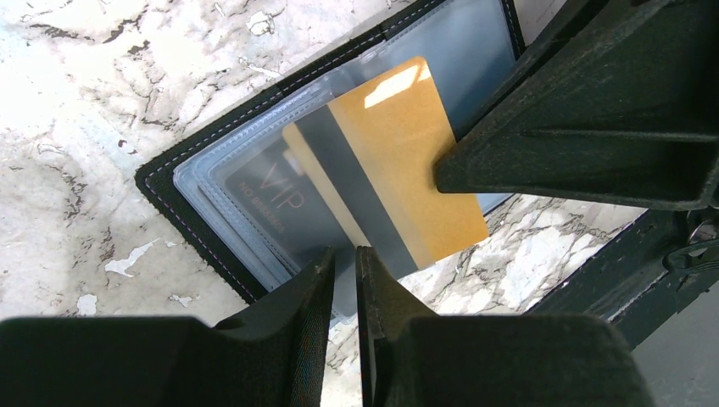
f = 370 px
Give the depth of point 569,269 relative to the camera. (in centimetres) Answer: 23 cm
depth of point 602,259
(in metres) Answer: 0.24 m
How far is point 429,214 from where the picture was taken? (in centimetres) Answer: 16 cm
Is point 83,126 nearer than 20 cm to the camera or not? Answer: Yes
